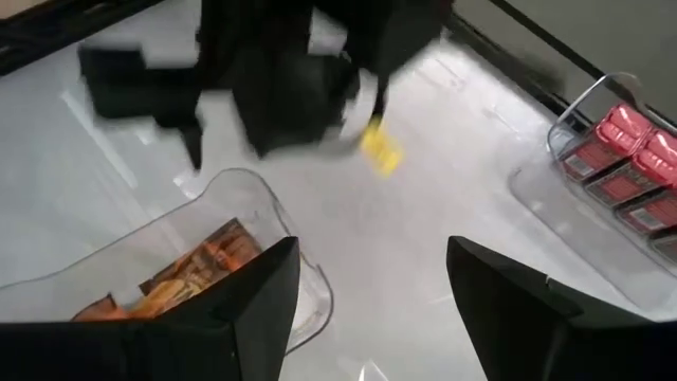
The distance between the camera and the surface at (x=344, y=228) comes out to 42.0 cm.
The camera sees the surface at (x=134, y=115) at a depth of 19.4 cm.
Relative to the camera, the surface at (x=508, y=104) sits at a depth of 50.6 cm.
Of the surface at (x=258, y=275) and the surface at (x=479, y=39), the shallower in depth is the surface at (x=258, y=275).
